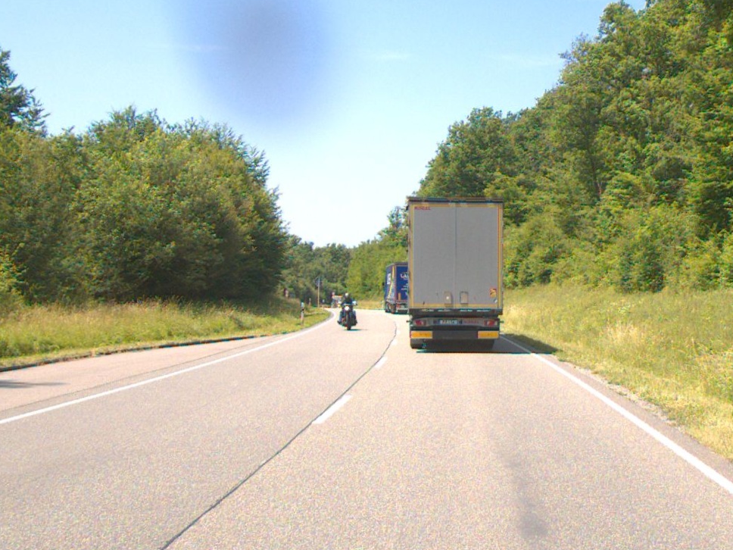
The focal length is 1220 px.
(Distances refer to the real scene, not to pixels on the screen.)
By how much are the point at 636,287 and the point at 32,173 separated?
90.8 feet

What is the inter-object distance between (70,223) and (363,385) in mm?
35547

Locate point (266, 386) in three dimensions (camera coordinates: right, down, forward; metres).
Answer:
(-1.68, 1.80, 20.94)

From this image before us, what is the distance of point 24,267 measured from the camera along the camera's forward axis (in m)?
47.9

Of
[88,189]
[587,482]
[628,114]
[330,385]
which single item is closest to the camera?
[587,482]

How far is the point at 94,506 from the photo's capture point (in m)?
9.09

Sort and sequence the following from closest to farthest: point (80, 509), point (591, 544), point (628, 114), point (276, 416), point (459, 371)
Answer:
point (591, 544), point (80, 509), point (276, 416), point (459, 371), point (628, 114)

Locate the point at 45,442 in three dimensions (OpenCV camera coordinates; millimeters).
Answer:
(-3339, 1665, 13146)

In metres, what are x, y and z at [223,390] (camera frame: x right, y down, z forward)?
(-2.30, 1.77, 19.98)

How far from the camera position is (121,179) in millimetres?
56502

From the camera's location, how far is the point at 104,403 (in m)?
17.9

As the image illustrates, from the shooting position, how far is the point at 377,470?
1080 centimetres

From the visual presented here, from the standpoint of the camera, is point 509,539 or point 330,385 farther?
point 330,385

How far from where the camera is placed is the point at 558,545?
749 cm

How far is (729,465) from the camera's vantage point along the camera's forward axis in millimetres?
10978

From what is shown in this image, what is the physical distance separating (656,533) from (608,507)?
1.08 m

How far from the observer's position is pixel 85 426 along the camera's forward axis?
14.7 m

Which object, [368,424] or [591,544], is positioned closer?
[591,544]

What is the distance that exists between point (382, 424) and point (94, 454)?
12.7 ft

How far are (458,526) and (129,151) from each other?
5568 cm

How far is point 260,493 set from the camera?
9628mm

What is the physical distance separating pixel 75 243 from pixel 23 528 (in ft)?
135
